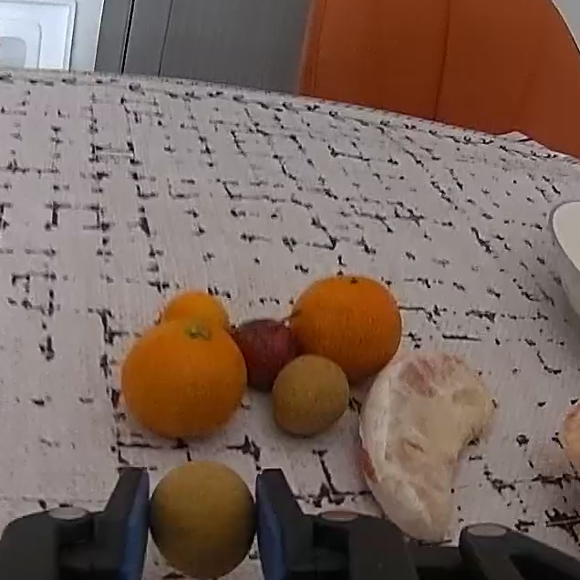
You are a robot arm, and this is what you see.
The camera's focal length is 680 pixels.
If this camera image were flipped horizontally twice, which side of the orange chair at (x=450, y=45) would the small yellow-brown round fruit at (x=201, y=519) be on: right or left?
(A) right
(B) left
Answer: B
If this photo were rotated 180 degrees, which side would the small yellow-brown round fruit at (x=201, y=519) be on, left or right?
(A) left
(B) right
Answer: B
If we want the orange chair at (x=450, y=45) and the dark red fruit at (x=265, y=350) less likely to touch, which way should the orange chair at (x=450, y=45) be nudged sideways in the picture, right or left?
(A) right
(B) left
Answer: A
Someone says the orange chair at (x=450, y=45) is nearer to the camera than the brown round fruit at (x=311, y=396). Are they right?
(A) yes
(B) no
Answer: B
